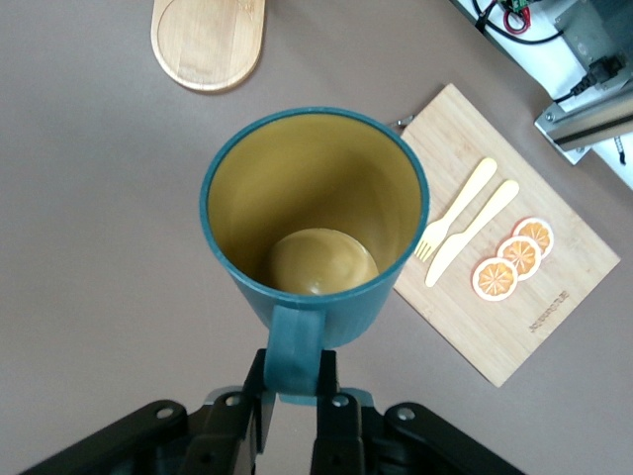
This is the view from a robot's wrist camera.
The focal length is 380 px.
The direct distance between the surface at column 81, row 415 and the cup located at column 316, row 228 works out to 18.6 inches.
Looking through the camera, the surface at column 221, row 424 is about 4.2 inches away.
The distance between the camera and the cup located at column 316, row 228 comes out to 8.7 inches.
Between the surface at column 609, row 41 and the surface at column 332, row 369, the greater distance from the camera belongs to the surface at column 609, row 41.
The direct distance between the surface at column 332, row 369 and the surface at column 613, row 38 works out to 22.5 inches.
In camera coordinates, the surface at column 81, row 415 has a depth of 19.4 inches.
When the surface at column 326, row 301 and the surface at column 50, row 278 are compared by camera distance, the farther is the surface at column 50, row 278.
